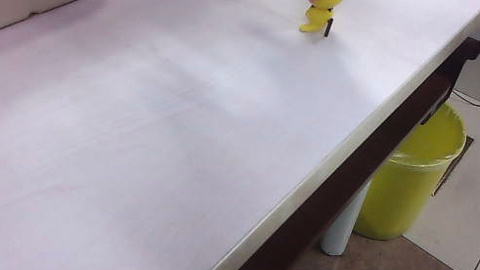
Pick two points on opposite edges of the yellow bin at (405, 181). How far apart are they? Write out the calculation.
Physical size ≈ 34.9 cm
Edges: (367, 237), (454, 110)
Size in pixels = √((454 − 367)² + (237 − 110)²) = 154 px
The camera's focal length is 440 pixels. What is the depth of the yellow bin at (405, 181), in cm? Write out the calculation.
Depth = focal length × physical size / size in pixels = 440 × 34.9 / 154 = 99.7 cm
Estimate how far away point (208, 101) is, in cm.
28.4
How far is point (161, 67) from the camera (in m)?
0.308
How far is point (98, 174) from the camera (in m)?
0.237
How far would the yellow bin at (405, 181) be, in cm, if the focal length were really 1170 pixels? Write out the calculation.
Depth = focal length × physical size / size in pixels = 1170 × 34.9 / 154 = 265.1 cm
